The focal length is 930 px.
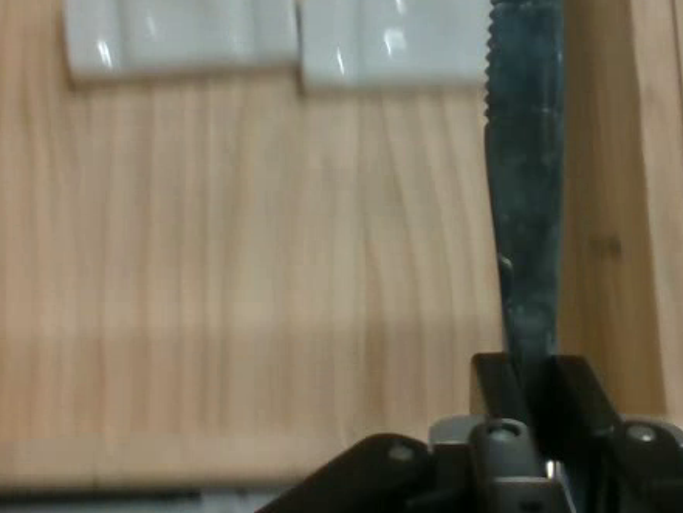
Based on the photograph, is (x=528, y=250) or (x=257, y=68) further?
(x=257, y=68)

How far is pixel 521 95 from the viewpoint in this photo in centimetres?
17.6

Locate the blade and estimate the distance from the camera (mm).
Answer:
[530,132], 176 mm

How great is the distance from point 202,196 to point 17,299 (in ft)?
0.310

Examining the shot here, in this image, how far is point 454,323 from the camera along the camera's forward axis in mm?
413

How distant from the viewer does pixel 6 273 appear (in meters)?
0.436

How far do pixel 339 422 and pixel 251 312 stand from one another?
0.207ft

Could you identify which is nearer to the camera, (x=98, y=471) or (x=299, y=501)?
(x=299, y=501)

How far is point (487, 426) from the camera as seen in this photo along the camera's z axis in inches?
5.55

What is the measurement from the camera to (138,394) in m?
0.419

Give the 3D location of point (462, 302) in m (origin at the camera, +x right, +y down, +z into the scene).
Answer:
(0.054, 0.021, 0.414)

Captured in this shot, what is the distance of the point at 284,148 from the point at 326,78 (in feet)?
0.126

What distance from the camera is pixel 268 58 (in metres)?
0.431

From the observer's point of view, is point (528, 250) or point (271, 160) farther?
point (271, 160)

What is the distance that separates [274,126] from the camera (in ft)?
1.443

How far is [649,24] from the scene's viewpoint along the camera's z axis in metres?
0.336

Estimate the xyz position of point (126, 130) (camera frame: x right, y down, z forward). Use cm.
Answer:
(-10.1, -5.9, 44.5)

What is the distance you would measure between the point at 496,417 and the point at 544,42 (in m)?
0.072
